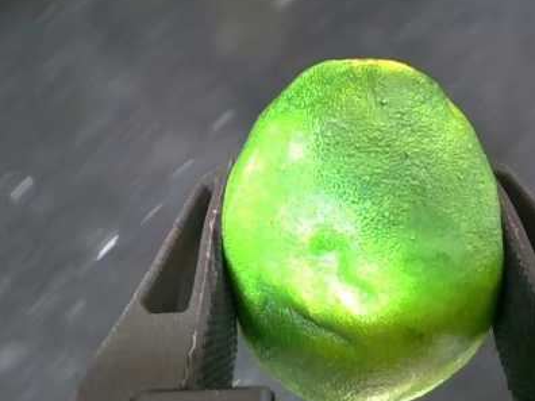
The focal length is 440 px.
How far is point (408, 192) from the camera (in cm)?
8.0
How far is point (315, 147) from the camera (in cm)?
8.2
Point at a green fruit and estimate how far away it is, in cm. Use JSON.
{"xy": [365, 251], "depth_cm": 7.9}
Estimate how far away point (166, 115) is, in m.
0.164
